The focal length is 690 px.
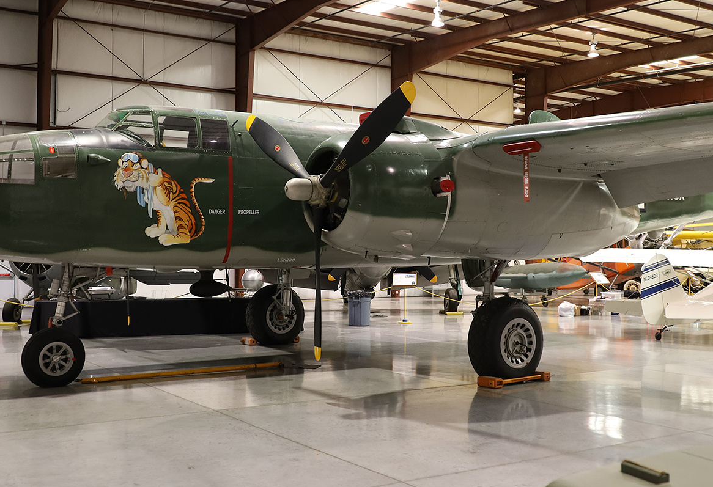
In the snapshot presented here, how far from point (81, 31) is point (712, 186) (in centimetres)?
2226

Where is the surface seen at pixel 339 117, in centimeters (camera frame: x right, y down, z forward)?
(-69, -530, 2904)

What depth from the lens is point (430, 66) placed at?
2947 centimetres

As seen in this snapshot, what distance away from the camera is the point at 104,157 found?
8763 mm

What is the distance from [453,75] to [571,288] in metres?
11.4

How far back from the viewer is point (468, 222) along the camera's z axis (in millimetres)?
8890

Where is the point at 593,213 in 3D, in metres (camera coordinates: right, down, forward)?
(3.35, -0.42, 9.70)

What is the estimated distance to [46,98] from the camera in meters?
23.3

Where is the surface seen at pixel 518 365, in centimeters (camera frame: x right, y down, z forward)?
(220, 166, 936)

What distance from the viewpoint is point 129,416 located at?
7.35 metres

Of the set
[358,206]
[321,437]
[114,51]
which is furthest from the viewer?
[114,51]

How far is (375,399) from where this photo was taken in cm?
831

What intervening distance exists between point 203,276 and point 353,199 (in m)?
12.0

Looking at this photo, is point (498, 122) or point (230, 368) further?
point (498, 122)

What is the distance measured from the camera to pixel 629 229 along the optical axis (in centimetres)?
1061

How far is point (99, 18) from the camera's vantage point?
2487 centimetres

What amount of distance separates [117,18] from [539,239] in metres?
20.8

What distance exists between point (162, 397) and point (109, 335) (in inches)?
293

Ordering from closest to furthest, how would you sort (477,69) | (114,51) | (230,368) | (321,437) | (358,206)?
(321,437) → (358,206) → (230,368) → (114,51) → (477,69)

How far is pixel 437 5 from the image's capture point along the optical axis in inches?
903

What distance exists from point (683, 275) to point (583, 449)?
18.8 meters

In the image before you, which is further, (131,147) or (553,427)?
(131,147)

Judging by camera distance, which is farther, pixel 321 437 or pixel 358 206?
pixel 358 206
